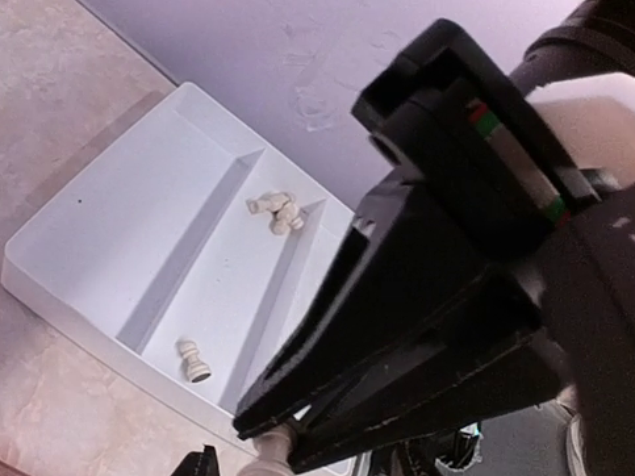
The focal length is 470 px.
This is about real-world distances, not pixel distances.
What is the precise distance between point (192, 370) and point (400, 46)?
381mm

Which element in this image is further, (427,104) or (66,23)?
(66,23)

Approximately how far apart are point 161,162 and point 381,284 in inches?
13.38

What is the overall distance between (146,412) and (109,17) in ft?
1.634

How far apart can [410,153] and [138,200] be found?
308mm

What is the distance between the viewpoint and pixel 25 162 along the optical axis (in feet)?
0.972

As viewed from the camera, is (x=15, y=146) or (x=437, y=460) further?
(x=437, y=460)

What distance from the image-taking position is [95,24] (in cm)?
43.3

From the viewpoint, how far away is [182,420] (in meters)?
0.277

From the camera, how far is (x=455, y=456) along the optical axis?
0.424m

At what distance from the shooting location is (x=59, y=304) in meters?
0.234

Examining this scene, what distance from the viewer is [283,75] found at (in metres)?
0.518

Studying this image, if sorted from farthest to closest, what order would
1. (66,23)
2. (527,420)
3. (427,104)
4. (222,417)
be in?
1. (527,420)
2. (66,23)
3. (222,417)
4. (427,104)

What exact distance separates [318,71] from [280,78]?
47 mm

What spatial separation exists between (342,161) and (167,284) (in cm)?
30.4

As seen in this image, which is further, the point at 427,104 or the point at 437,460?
the point at 437,460

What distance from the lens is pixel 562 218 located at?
0.083m

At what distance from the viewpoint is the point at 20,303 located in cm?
24.5

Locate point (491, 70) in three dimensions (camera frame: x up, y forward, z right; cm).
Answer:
(3.2, 8.1, 3.3)

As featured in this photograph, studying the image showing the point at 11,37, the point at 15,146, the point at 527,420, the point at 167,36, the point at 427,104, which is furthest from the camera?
the point at 527,420

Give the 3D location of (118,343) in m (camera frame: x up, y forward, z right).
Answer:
(-0.060, 0.241, -0.112)

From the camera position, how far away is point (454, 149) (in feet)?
0.269

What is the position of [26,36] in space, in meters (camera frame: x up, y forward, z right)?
(0.196, 0.357, -0.278)
